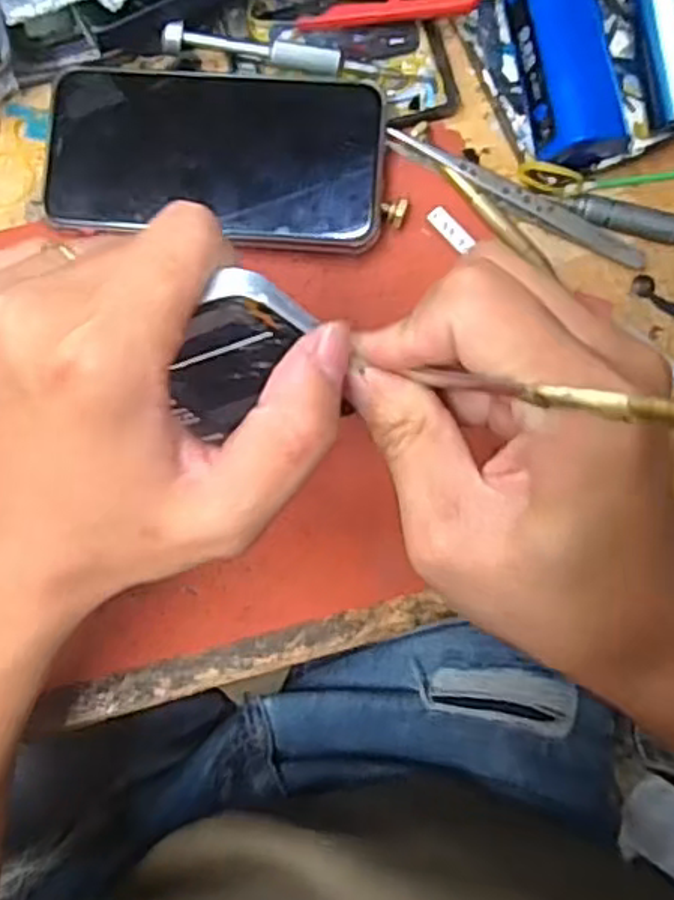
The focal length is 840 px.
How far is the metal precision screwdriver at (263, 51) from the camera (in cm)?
38.2
